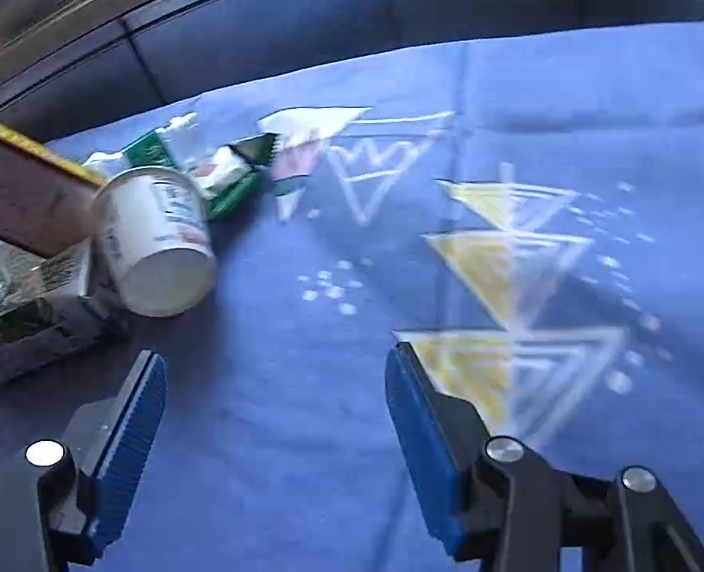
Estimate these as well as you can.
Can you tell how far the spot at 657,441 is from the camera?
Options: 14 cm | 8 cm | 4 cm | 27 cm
14 cm
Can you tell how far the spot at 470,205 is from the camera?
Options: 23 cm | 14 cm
23 cm
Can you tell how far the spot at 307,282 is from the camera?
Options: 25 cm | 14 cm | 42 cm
25 cm
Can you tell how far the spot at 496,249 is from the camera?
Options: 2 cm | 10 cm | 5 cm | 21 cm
21 cm
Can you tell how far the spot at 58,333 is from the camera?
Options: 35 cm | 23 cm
23 cm
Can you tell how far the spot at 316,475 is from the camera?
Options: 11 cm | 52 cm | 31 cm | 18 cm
18 cm
